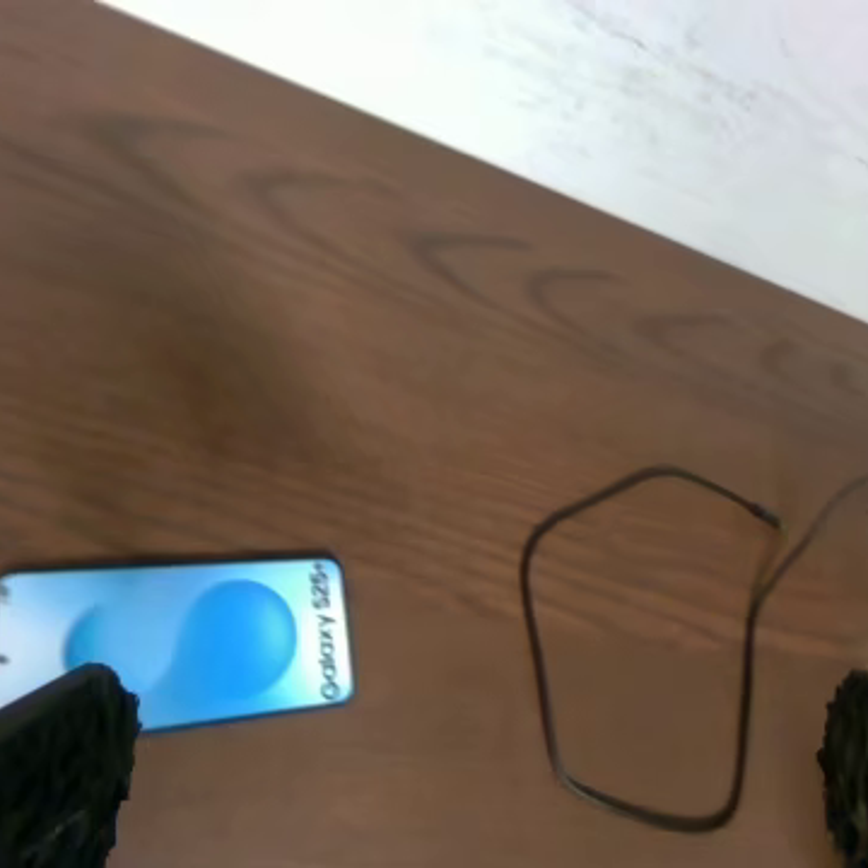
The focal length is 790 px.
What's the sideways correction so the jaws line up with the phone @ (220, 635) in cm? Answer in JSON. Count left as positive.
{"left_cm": 12.6}
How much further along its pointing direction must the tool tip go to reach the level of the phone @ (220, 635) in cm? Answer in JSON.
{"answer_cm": 22.0}
